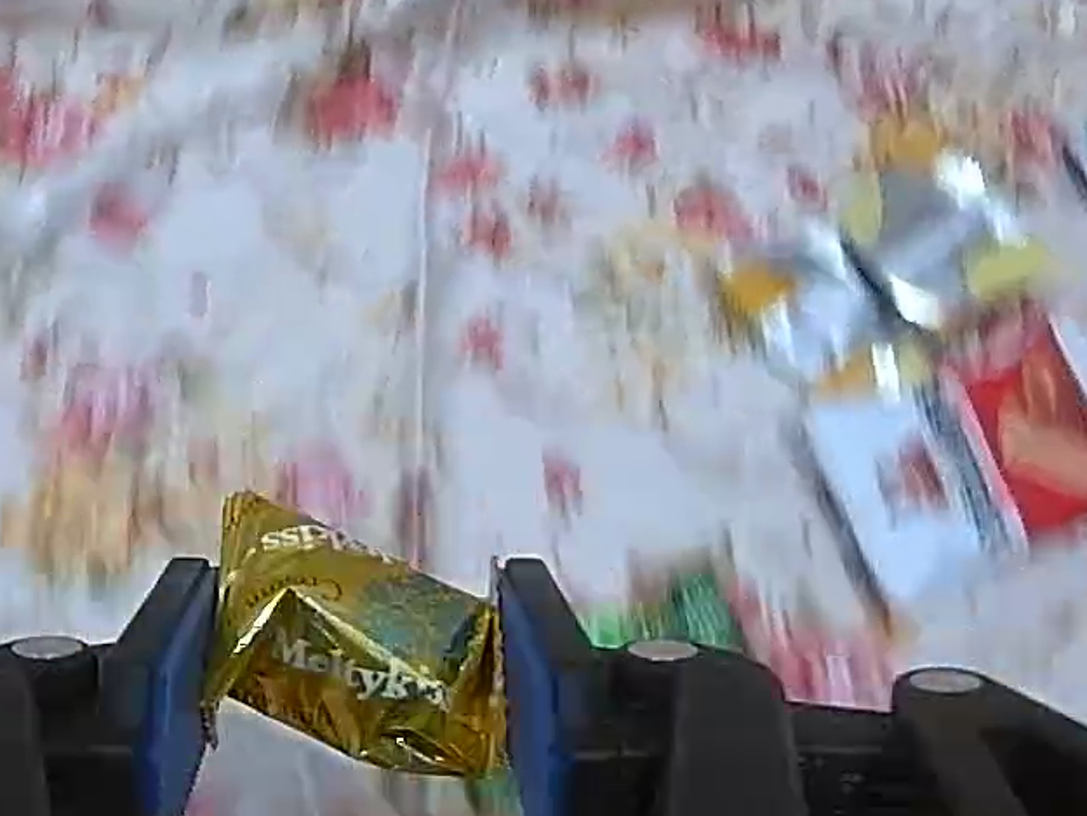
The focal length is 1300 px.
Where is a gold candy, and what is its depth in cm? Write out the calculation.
Pixel: (338, 642)
Endpoints: (326, 742), (388, 557)
Span in the image = sqrt((388 - 326)^2 + (742 - 557)^2) = 195 px
Physical span ≈ 2.2 cm
Distance from the camera = focal length * physical span / span in the image = 1300 * 2.2 / 195 = 14.7 cm
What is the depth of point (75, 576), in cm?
23.5
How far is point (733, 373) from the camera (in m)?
0.273
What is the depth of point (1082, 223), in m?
0.306
